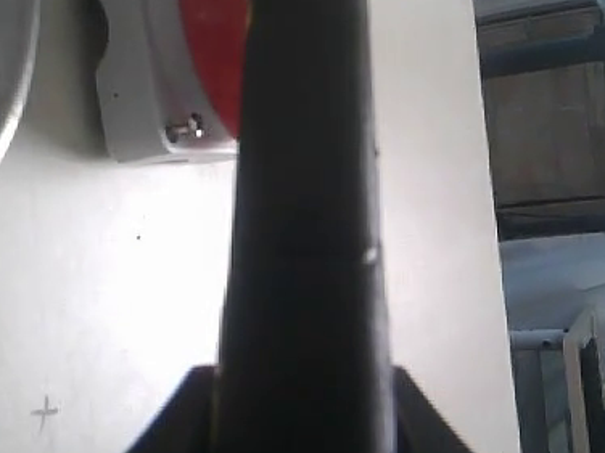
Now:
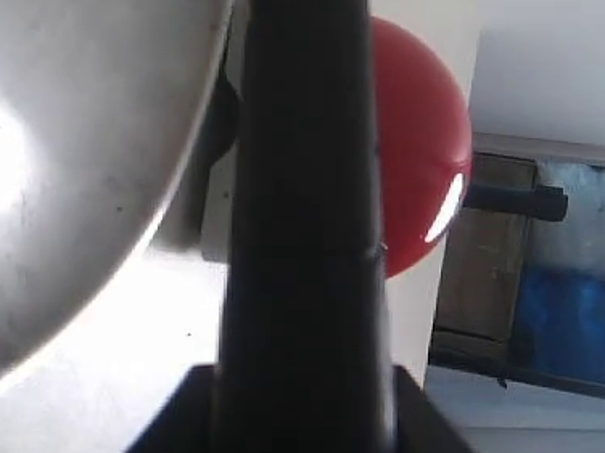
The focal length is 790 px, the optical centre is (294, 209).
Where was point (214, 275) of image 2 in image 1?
[152, 178]
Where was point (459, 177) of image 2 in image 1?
hidden
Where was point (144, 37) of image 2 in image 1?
out of view
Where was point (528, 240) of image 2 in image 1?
out of view
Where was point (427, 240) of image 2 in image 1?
hidden
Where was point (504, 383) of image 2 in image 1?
out of view
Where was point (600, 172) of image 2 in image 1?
out of view
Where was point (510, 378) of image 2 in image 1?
out of view
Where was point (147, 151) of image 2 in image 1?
out of view
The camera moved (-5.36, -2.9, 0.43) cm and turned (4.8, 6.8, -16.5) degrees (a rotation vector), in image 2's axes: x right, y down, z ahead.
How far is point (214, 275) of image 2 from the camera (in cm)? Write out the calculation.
Match in image 1: (152, 178)
Lens distortion: small
With the camera's turn undone = (152, 178) rotated by (-4.8, -6.8, 16.5) degrees = (60, 190)
Parallax in x = 60 - 214 = -154 px
Pixels from centre = 60 - 294 = -234 px
Depth = (focal length * move right - pixels from centre * move ahead) / parallax = (790 * (-5.36) - (-234) * 0.43) / (-154) = (-4234.4 - (-100.62)) / (-154) = -4133.78 / (-154) = 26.8 cm
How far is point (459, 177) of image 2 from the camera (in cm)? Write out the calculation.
Match in image 1: hidden, so can't triangulate
Depth by eye ≈ 25.6 cm
